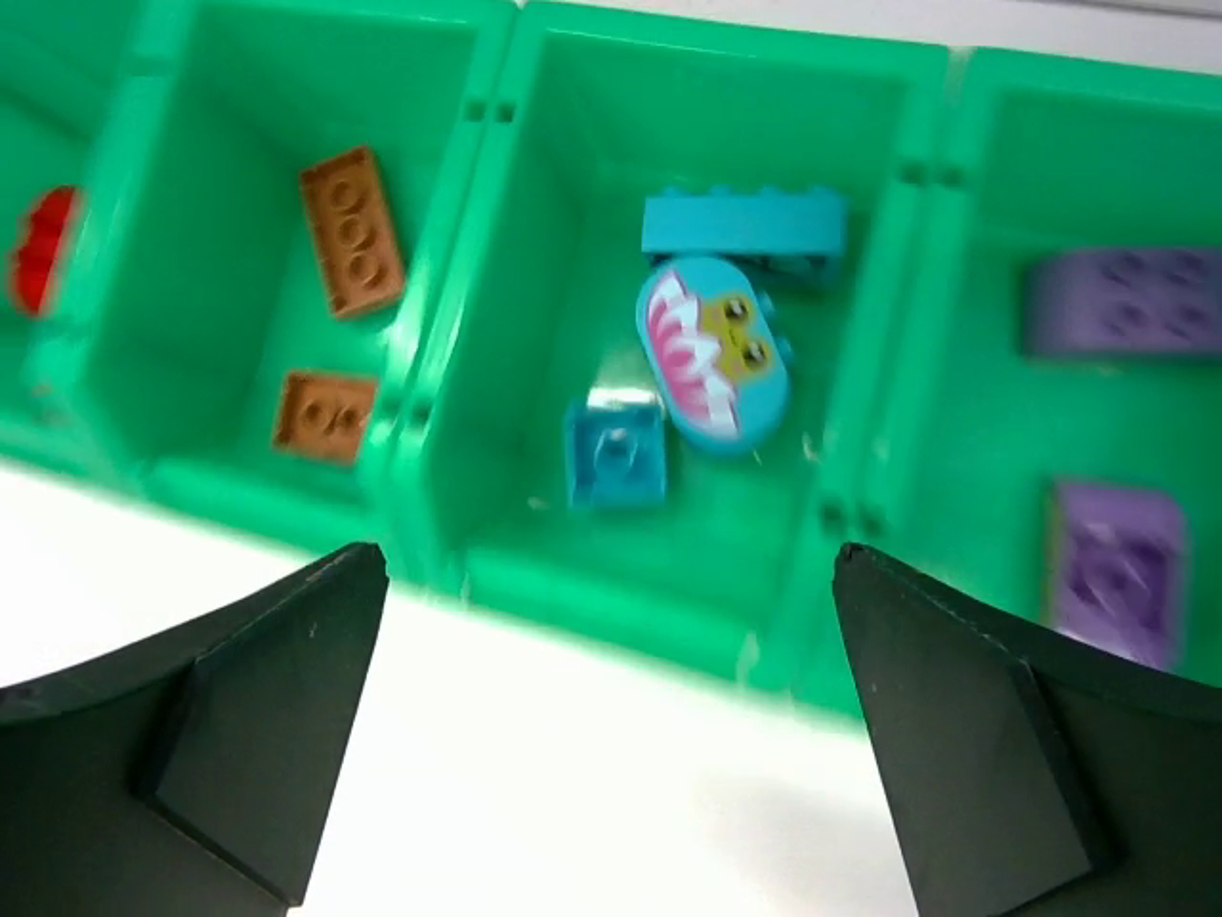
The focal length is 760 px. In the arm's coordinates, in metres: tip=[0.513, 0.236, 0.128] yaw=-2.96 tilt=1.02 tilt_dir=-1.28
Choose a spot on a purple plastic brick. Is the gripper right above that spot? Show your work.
Purple plastic brick: at (1100, 300)
Going straight down, the gripper lands at: (673, 566)
Offset right in the picture ≈ 0.134 m
Offset up in the picture ≈ 0.078 m
Picture right, in the arm's axes = (cos(yaw), sin(yaw)) = (cos(-2.96), sin(-2.96)) = (-0.984, -0.181)
Picture up, in the arm's axes = (-sin(yaw), cos(yaw)) = (0.181, -0.984)
Move = offset right * picture right + offset up * picture up = 0.134 * (-0.984, -0.181) + 0.078 * (0.181, -0.984) = (-0.118, -0.101) m
New position = tip + move = (0.513, 0.236) + (-0.118, -0.101) = (0.395, 0.135) m
Length of the move = sqrt((-0.118)^2 + (-0.101)^2) = 0.155 m
Lined up (within 0.02 m)? 0.155 >= 0.02, so no
